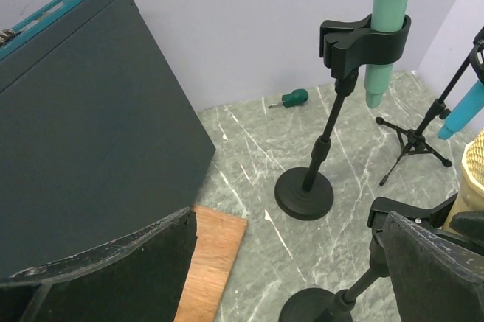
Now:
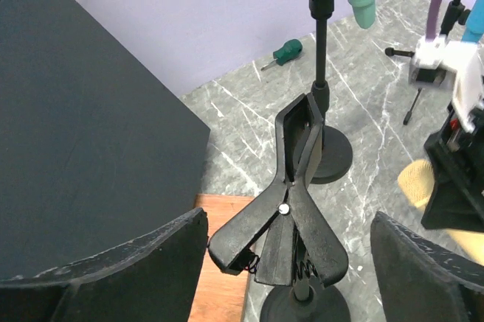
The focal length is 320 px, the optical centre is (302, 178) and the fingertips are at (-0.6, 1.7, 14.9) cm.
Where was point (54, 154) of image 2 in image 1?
[98, 147]
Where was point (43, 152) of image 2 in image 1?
[91, 144]
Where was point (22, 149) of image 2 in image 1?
[78, 139]
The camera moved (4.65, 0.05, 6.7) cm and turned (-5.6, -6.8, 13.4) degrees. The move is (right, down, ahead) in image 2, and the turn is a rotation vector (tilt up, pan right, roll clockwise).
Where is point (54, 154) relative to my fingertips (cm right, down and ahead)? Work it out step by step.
Same point in image 1: (98, 147)
Lens distortion: small
Without the rotation = (98, 147) rotated by (5.6, 6.8, -13.4) degrees = (141, 160)
Disparity in x = 141 − 54 = 87 px
Pixels from centre = 141 − 302 = -161 px
Depth = (focal length × move right − pixels from centre × move ahead) ÷ disparity = (320 × 4.65 − (-161) × 6.7) ÷ 87 = (1488 − (-1078.7)) ÷ 87 = 2566.7 ÷ 87 = 29.5 cm
Right of the camera ≈ -23.3 cm
Down from the camera ≈ -2.3 cm
From the fingertips = (right, down, depth) − fingertips = (-23.3, -2.3, 29.5) − (-0.6, 1.7, 14.9) = (-22.7, -4.0, 14.6) cm
If I closed now, would that point be between the fingertips? no
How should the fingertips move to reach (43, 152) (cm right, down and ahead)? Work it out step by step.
Same point in image 1: (91, 144)
Lens distortion: small
Without the rotation = (91, 144) rotated by (5.6, 6.8, -13.4) degrees = (135, 159)
Disparity in x = 135 − 43 = 92 px
Pixels from centre = 135 − 302 = -167 px
Depth = (focal length × move right − pixels from centre × move ahead) ÷ disparity = (320 × 4.65 − (-167) × 6.7) ÷ 92 = (1488 − (-1118.9)) ÷ 92 = 2606.9 ÷ 92 = 28.3 cm
Right of the camera ≈ -23.2 cm
Down from the camera ≈ -2.3 cm
From the fingertips = (right, down, depth) − fingertips = (-23.2, -2.3, 28.3) − (-0.6, 1.7, 14.9) = (-22.6, -4.0, 13.4) cm
If I closed now, would that point be between the fingertips? no
